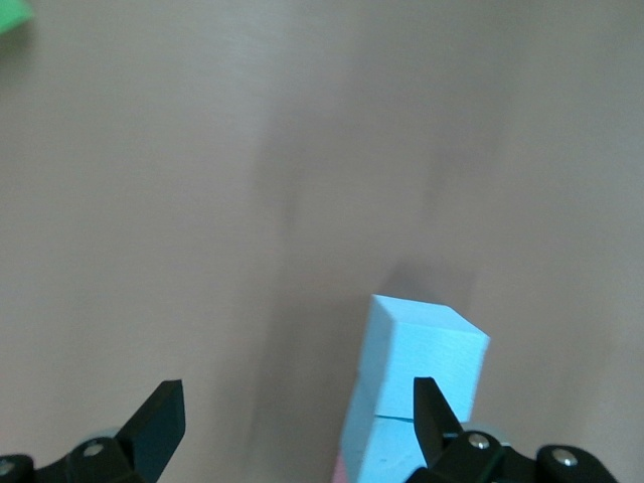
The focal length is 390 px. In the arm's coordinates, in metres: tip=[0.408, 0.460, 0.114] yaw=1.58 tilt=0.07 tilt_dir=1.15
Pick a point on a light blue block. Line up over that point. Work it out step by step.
Light blue block: pixel (415, 339)
Going straight down, the gripper lands at: (297, 303)
Gap right in the picture ≈ 0.069 m
Gap up in the picture ≈ -0.008 m
Picture right, in the arm's axes = (cos(yaw), sin(yaw)) = (cos(1.58), sin(1.58)) = (-0.009, 1.000)
Picture up, in the arm's axes = (-sin(yaw), cos(yaw)) = (-1.000, -0.009)
Move = gap right × picture right + gap up × picture up = 0.069 × (-0.009, 1.000) + (-0.008) × (-1.000, -0.009) = (0.007, 0.069) m
New position = tip + move = (0.408, 0.460) + (0.007, 0.069) = (0.415, 0.529) m
Length of the move = √(0.007² + 0.069²) = 0.069 m
Lined up already (within 0.02 m)? 0.069 ≥ 0.02, so no
